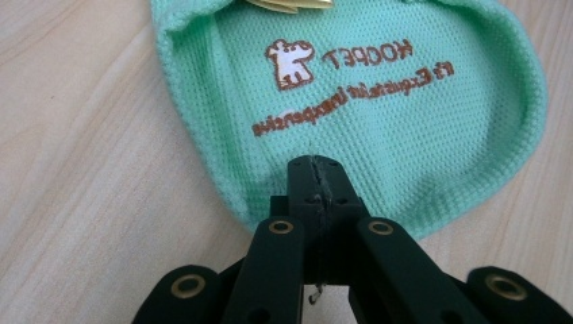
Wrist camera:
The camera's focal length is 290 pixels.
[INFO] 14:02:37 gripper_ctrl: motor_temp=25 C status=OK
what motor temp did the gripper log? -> 25 C
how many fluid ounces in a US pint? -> There are 16 US fluid ounces in a US pint.
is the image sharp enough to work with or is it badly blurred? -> Fairly sharp, slightly soft
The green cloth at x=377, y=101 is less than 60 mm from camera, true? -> No.
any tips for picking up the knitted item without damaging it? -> Pinch a fold of the fabric gently and lift slowly so the knit doesn't snag or stretch.
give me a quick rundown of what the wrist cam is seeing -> A black gripper with brass-coloured rings at its joints reaches in from the bottom edge. In front of it, a mint green knitted fabric item with brown embroidery lies on a light wood-grain surface. Something gold-coloured is partly visible at the top edge.
